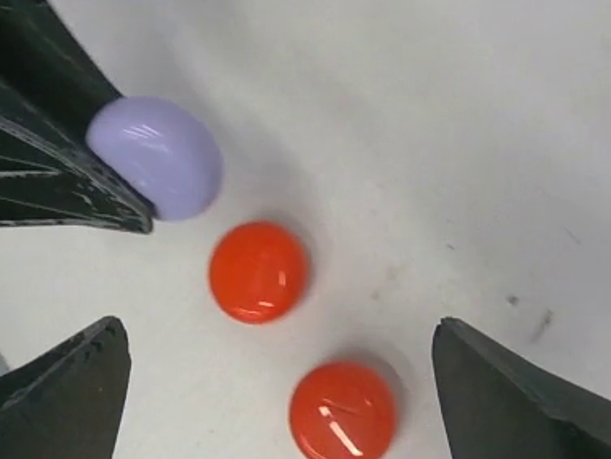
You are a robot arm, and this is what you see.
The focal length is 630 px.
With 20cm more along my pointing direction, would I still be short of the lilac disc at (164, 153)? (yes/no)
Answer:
No
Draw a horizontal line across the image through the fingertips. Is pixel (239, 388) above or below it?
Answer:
Below
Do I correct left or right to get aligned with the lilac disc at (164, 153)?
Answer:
Left
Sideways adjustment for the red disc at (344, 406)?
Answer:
2.6cm to the right
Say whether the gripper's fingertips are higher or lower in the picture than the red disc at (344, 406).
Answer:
Higher
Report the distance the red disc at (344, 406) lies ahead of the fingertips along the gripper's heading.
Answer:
Around 4.3cm
